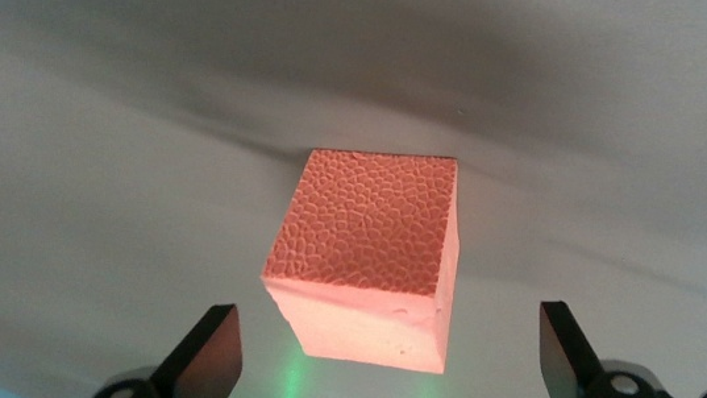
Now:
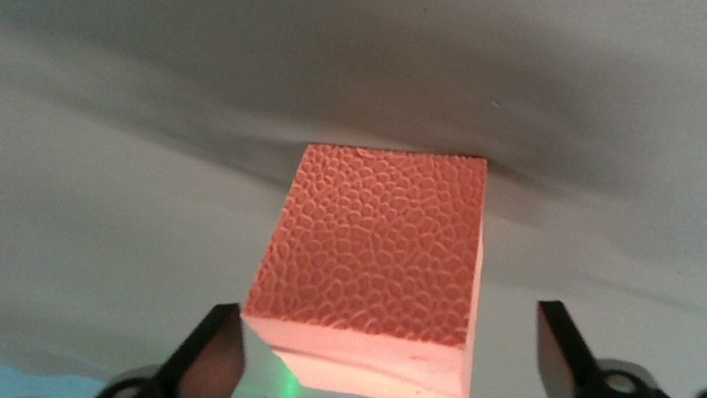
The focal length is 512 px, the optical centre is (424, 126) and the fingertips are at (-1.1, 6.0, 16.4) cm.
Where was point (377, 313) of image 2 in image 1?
[368, 273]
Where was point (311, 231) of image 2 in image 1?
[315, 215]
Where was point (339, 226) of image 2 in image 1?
[337, 210]
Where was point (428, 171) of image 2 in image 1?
[409, 169]
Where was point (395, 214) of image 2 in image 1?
[383, 201]
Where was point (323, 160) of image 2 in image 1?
[325, 161]
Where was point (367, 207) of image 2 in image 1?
[361, 196]
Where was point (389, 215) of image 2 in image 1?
[377, 202]
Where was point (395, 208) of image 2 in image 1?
[383, 197]
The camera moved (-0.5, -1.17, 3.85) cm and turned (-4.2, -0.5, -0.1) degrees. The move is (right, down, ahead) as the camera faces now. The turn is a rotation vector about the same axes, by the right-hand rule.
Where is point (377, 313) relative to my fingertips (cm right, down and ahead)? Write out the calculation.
Match in image 1: (368, 273)
Lens distortion: small
Without the rotation = (368, 273) rotated by (4.2, 0.5, 0.1) degrees = (373, 233)
Shift in y = 233 − 313 = -80 px
Pixels from centre = 233 − 126 = 107 px
Depth = (focal length × move down − pixels from centre × move ahead) ÷ shift = (512 × (-1.17) − 107 × 3.85) ÷ (-80) = (-599.04 − 411.95) ÷ (-80) = -1010.99 ÷ (-80) = 12.6 cm
Right of the camera = (x − centre x) × depth ÷ focal length = (377 − 424) × 12.6 ÷ 512 = -1.2 cm
Down from the camera = (y − centre y) × depth ÷ focal length = (313 − 126) × 12.6 ÷ 512 = 4.6 cm
Offset = (right, down, depth) − fingertips = (-1.2, 4.6, 12.6) − (-1.1, 6.0, 16.4) = (-0.1, -1.4, -3.8) cm
Between the fingers? maybe
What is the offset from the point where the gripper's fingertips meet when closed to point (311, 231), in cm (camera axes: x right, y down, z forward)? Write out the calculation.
Match in image 1: (315, 215)
Lens distortion: small
Without the rotation = (315, 215) rotated by (4.2, 0.5, 0.1) degrees = (321, 176)
Shift in y = 176 − 231 = -55 px
Pixels from centre = 176 − 126 = 50 px
Depth = (focal length × move down − pixels from centre × move ahead) ÷ shift = (512 × (-1.17) − 50 × 3.85) ÷ (-55) = (-599.04 − 192.5) ÷ (-55) = -791.54 ÷ (-55) = 14.4 cm
Right of the camera = (x − centre x) × depth ÷ focal length = (311 − 424) × 14.4 ÷ 512 = -3.2 cm
Down from the camera = (y − centre y) × depth ÷ focal length = (231 − 126) × 14.4 ÷ 512 = 3.0 cm
Offset = (right, down, depth) − fingertips = (-3.2, 3.0, 14.4) − (-1.1, 6.0, 16.4) = (-2.1, -3.0, -2.0) cm
Between the fingers? no
